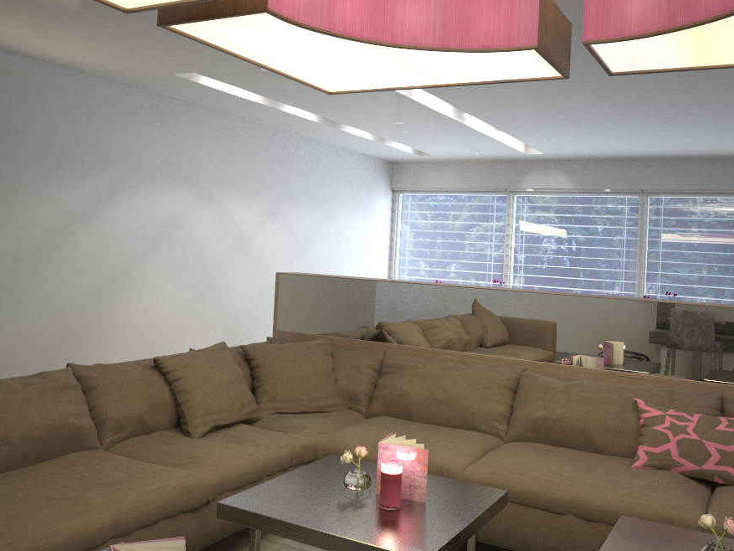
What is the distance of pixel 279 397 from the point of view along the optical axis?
11.1ft

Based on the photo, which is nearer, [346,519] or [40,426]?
[346,519]

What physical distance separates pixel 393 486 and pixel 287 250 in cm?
670

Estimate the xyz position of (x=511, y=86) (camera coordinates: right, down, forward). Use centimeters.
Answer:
(113, -148, 574)

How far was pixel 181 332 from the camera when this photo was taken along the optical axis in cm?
725

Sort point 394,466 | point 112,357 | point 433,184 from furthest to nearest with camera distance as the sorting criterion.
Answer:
point 433,184
point 112,357
point 394,466

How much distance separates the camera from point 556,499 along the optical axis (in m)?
2.61

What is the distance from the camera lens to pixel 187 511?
2.42m

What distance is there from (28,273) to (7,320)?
15.3 inches

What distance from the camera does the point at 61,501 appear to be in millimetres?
2141

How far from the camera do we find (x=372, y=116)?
7341mm

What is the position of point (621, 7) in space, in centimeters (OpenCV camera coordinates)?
(84, -88, 241)

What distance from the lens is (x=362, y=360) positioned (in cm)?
364

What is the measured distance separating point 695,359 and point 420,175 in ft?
25.8

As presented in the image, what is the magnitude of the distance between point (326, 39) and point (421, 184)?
27.2ft

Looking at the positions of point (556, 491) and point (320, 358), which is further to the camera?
point (320, 358)

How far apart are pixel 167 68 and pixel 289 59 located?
3123mm

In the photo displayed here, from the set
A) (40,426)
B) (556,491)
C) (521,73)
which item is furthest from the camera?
(521,73)

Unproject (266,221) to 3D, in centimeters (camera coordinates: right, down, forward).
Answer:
(-114, -61, 835)

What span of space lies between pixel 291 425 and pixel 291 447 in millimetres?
244

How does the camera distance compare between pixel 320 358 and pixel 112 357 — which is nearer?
pixel 320 358

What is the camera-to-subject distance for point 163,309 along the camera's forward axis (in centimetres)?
701

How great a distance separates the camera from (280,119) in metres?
7.75
